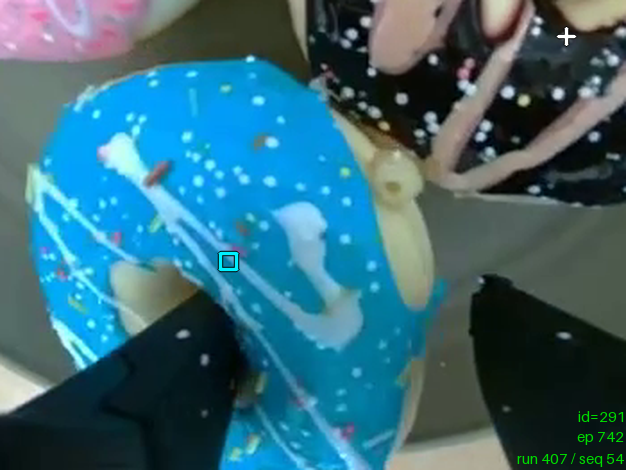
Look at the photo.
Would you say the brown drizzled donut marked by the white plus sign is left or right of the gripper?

right

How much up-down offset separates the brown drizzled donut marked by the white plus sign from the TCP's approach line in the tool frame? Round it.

2in up

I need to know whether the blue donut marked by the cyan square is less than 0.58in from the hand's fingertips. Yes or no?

no

